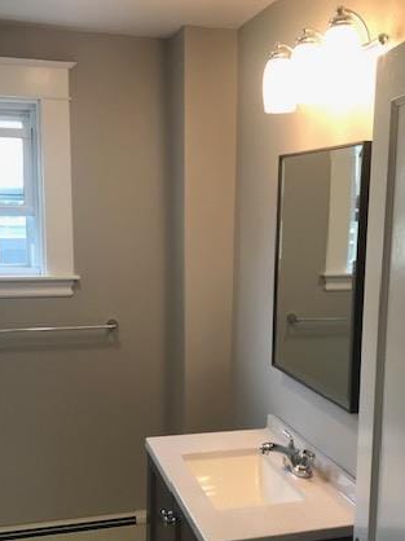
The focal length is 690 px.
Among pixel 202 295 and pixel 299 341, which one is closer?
pixel 299 341

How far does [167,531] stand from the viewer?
206cm

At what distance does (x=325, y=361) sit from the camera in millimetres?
2058

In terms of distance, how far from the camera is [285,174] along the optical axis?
2.32 m

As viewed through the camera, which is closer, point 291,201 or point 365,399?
point 365,399

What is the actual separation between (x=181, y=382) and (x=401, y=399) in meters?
1.78

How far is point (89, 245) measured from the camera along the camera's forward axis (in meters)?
3.02

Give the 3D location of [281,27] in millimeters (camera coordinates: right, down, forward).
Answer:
(268, -819, 2379)

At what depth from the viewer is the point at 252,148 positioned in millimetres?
2664

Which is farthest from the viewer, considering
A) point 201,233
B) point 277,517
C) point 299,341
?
point 201,233

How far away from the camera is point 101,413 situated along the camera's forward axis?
309 centimetres

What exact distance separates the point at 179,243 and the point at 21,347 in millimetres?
811

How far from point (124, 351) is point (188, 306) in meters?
0.43

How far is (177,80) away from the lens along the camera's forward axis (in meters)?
2.87

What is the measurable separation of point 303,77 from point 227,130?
2.63ft

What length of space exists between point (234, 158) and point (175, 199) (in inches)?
12.8

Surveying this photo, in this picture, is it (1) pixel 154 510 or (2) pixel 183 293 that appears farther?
(2) pixel 183 293

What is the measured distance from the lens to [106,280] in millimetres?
3059

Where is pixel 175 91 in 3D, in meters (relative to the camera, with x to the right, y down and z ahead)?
(-0.11, -0.74, 2.93)

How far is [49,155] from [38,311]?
657 mm

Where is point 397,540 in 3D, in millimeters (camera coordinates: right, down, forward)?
(363, 501, 1246)

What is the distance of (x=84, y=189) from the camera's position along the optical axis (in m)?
3.00

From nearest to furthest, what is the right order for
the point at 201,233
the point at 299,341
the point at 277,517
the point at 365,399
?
the point at 365,399, the point at 277,517, the point at 299,341, the point at 201,233
